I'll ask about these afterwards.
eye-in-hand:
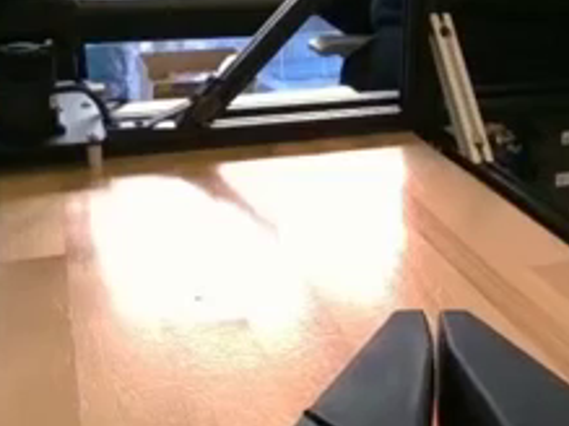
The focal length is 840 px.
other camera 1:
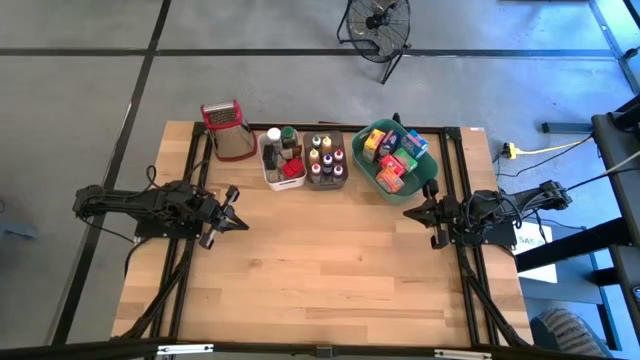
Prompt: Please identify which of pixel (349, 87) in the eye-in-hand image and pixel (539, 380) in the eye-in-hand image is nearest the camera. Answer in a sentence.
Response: For pixel (349, 87) in the eye-in-hand image versus pixel (539, 380) in the eye-in-hand image, closer to the camera is pixel (539, 380) in the eye-in-hand image.

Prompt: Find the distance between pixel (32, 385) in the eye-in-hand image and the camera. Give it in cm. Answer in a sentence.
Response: Seen from the camera, pixel (32, 385) in the eye-in-hand image lies at a depth of 42.3 cm.

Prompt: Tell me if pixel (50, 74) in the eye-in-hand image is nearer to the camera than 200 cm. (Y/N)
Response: Y

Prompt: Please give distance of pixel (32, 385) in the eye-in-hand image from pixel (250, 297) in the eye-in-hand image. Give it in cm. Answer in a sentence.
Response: Pixel (250, 297) in the eye-in-hand image lies at a distance from pixel (32, 385) in the eye-in-hand image of about 13.7 cm.

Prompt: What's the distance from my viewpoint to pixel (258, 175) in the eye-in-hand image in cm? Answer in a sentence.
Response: The estimated depth of pixel (258, 175) in the eye-in-hand image from the camera is 70.1 cm.

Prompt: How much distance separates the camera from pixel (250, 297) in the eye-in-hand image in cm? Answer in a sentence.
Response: The depth at pixel (250, 297) in the eye-in-hand image is 50.7 cm.

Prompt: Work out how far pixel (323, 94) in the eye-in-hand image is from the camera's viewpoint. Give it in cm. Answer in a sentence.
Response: The distance between the lens and pixel (323, 94) in the eye-in-hand image is 87.9 cm.

